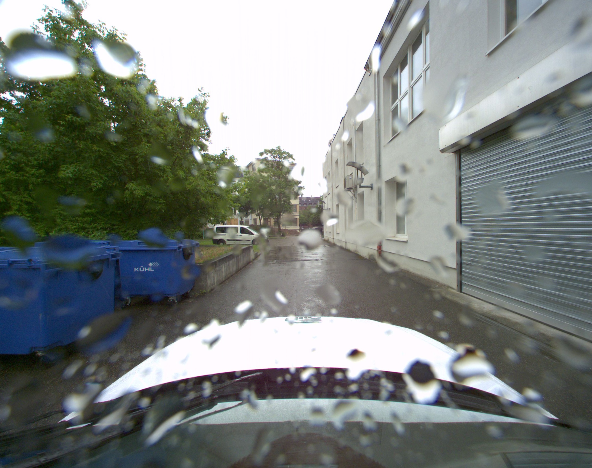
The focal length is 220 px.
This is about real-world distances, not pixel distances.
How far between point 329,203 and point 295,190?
18976 mm

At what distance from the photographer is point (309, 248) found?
1642 centimetres

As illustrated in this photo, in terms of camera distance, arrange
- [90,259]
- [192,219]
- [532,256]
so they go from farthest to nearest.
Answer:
1. [192,219]
2. [532,256]
3. [90,259]

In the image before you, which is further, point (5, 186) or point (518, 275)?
point (5, 186)

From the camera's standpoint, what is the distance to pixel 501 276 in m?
4.04

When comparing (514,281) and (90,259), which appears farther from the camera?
(514,281)

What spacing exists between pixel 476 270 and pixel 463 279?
0.41m

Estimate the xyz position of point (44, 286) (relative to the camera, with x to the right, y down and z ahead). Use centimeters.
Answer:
(-283, 59, 245)

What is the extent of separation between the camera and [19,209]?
5.82 meters

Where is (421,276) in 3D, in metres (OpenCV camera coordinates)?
(3.57, 1.28, 6.53)

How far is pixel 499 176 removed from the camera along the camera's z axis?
13.2ft

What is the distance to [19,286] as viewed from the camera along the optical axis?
2408mm

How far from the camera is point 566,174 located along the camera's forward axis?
120 inches

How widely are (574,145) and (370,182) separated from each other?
7.43m

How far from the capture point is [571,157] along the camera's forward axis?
298 cm

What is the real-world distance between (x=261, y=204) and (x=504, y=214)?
1270 inches

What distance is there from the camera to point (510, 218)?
385 centimetres

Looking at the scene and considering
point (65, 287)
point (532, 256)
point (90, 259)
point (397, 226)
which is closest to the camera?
point (65, 287)

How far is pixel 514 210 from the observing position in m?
3.77

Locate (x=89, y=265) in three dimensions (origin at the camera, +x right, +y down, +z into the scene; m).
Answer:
(-2.75, 0.42, 2.89)

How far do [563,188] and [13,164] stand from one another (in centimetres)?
1163

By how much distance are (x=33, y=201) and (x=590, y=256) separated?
37.7ft

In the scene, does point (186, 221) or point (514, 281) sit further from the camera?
point (186, 221)
